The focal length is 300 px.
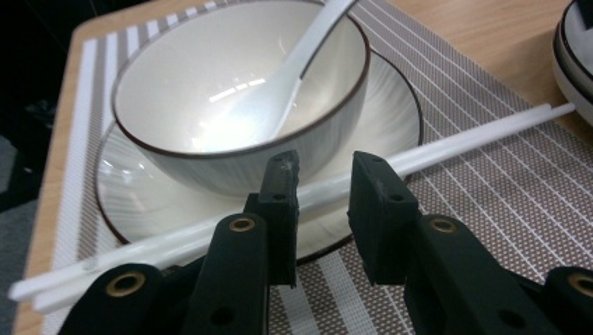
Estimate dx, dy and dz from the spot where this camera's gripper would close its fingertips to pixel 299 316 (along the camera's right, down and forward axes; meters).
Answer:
(-0.008, 0.059, 0.022)

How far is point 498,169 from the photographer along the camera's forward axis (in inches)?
6.52

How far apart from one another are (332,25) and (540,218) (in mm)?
137

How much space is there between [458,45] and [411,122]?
125 mm

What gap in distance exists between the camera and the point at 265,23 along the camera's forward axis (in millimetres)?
170

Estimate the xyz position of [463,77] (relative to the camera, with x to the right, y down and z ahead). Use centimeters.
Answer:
(11.8, -6.4, 21.3)

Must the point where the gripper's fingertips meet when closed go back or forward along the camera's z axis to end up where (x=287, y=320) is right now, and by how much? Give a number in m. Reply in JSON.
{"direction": "forward", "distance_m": 0.022}

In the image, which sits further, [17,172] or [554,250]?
[17,172]

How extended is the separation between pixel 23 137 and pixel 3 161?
0.276 m

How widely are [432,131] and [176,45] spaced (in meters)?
0.157

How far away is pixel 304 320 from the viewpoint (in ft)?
0.442

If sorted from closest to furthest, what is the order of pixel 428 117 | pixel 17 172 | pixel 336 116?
pixel 336 116
pixel 428 117
pixel 17 172

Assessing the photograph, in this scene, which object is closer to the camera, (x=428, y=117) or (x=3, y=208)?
(x=428, y=117)

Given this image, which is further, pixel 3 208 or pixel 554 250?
pixel 3 208

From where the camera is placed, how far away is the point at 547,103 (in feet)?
0.615

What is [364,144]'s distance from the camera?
18.0 cm

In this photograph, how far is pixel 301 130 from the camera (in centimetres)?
10.2

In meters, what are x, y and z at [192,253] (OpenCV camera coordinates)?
(-0.034, 0.028, 0.099)

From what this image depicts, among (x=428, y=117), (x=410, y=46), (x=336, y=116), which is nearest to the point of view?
(x=336, y=116)

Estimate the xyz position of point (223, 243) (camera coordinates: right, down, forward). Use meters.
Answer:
(-0.015, 0.016, 0.064)

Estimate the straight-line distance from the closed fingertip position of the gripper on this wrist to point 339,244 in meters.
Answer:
0.025

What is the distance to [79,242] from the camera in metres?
0.177

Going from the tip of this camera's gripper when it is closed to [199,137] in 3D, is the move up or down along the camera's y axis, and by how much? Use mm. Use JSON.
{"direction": "up", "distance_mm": 24}

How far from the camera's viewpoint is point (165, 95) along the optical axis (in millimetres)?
156

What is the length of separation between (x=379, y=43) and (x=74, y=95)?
0.273m

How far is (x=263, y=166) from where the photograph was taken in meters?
0.105

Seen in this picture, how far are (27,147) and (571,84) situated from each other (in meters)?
1.432
